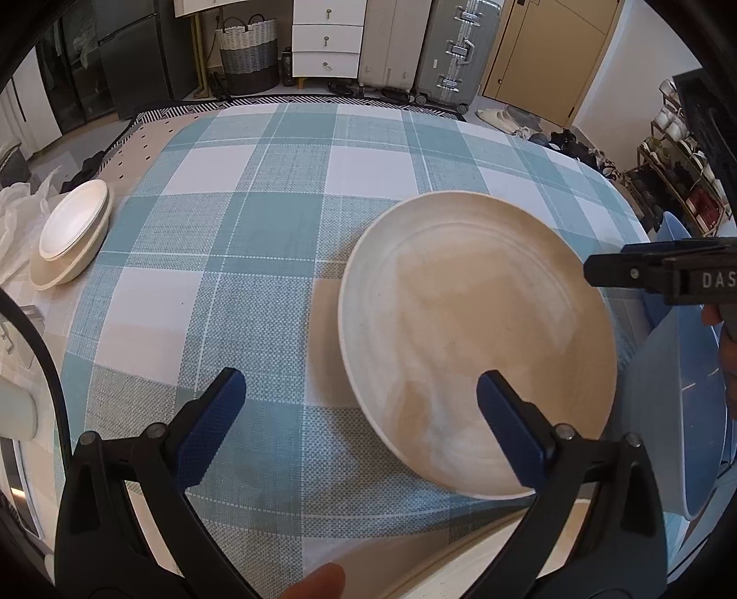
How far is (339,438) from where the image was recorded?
0.156 meters

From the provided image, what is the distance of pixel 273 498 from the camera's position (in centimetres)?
13.1

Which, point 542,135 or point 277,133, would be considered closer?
point 277,133

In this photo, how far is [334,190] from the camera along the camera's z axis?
0.259 m

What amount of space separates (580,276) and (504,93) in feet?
9.172

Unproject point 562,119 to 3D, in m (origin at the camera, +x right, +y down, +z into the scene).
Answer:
(2.148, -1.803, 2.020)

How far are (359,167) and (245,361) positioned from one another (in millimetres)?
221

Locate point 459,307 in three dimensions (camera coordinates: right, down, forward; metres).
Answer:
(0.076, 0.014, 0.208)

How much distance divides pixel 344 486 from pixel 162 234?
0.256 meters

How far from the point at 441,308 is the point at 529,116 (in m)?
2.931

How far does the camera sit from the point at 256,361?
17.3 cm

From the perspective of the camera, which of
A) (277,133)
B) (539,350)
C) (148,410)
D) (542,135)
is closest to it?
(148,410)

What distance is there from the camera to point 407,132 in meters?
0.335

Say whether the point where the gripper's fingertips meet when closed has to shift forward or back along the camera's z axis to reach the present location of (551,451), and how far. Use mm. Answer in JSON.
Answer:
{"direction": "back", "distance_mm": 73}

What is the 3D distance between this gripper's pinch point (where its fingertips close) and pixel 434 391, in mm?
75

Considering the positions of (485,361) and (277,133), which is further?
(277,133)

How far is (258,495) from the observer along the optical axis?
130 mm

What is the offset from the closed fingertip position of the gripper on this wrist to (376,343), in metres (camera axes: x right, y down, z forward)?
(0.010, 0.002, 0.055)

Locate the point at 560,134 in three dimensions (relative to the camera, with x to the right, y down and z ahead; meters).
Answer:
(1.617, -1.254, 1.608)

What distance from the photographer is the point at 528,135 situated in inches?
59.40

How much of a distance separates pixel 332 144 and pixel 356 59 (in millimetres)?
1730

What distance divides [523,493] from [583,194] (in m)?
0.459

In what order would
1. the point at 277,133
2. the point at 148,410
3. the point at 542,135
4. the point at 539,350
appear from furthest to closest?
the point at 542,135 → the point at 277,133 → the point at 539,350 → the point at 148,410

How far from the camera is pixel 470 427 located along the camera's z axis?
0.163 meters

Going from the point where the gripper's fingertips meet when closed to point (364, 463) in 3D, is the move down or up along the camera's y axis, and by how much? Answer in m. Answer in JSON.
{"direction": "down", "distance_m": 0.072}

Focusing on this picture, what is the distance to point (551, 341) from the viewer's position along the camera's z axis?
199mm

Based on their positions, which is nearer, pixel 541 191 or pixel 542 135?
pixel 541 191
